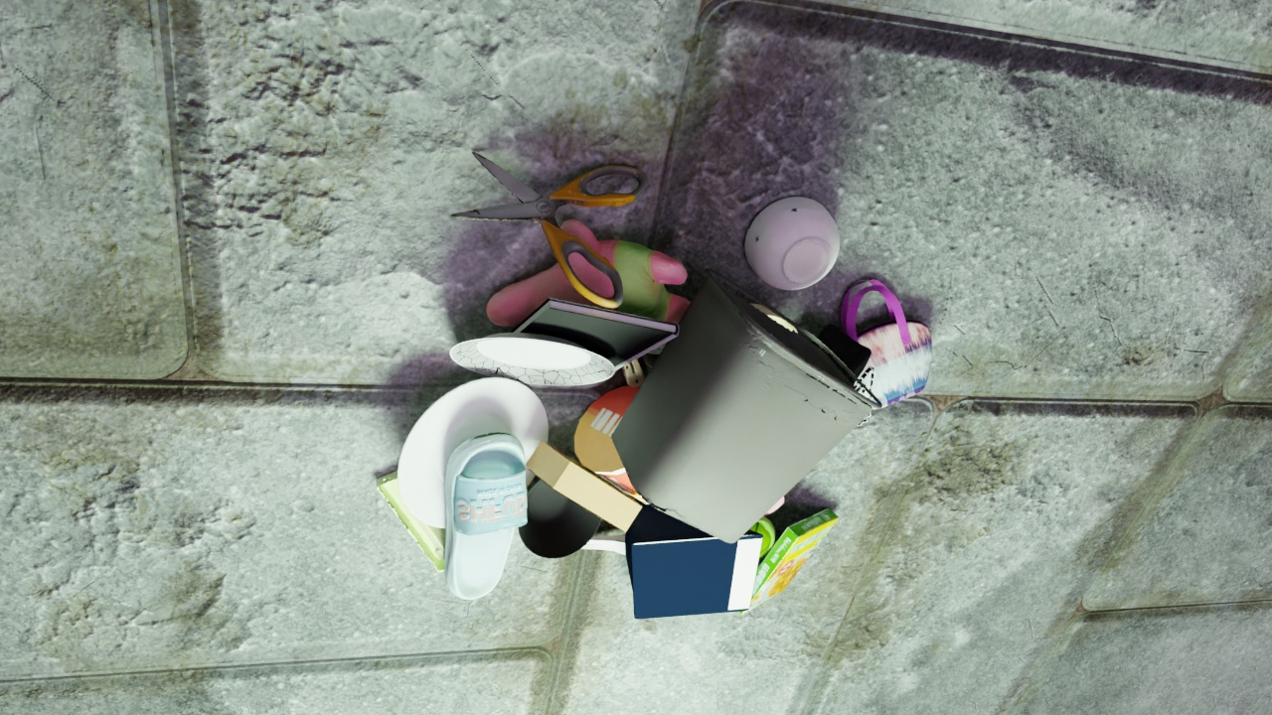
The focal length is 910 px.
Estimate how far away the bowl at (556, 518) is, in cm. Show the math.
Opposite edges: (528, 490), (595, 534)
True span ≈ 10.8 cm
Apparent span = sqrt((595 - 528)^2 + (534 - 490)^2) = 80 px
Distance = focal length * true span / apparent span = 910 * 10.8 / 80 = 122.8 cm
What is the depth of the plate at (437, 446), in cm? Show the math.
Opposite edges: (403, 501), (535, 392)
True span ≈ 21.3 cm
Apparent span = sqrt((535 - 403)^2 + (501 - 392)^2) = 171 px
Distance = focal length * true span / apparent span = 910 * 21.3 / 171 = 113.4 cm
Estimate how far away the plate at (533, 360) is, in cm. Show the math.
Opposite edges: (453, 346), (613, 375)
True span ≈ 18.8 cm
Apparent span = sqrt((613 - 453)^2 + (375 - 346)^2) = 163 px
Distance = focal length * true span / apparent span = 910 * 18.8 / 163 = 105.0 cm
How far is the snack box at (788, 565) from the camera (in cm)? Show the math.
Opposite edges: (826, 509), (750, 609)
True span ≈ 19.1 cm
Apparent span = sqrt((826 - 750)^2 + (609 - 509)^2) = 126 px
Distance = focal length * true span / apparent span = 910 * 19.1 / 126 = 137.9 cm
